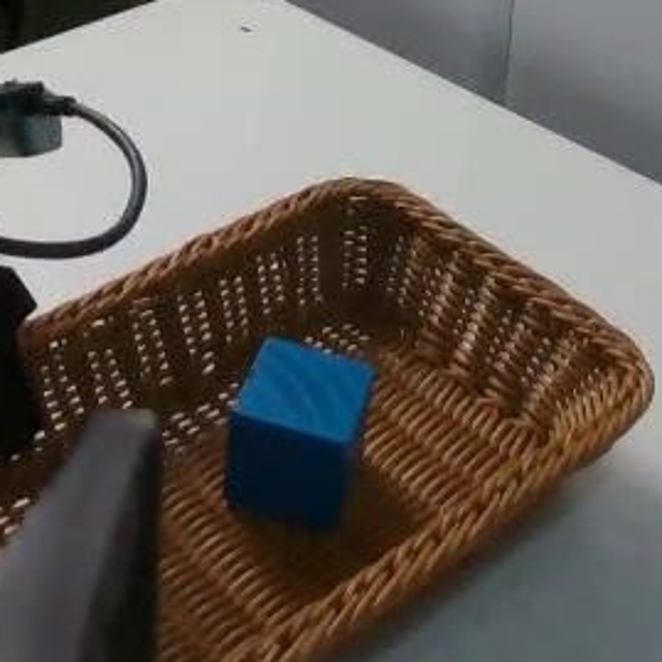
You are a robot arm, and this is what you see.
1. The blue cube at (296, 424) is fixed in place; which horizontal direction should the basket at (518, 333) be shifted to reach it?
Left
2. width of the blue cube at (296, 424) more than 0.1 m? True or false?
False
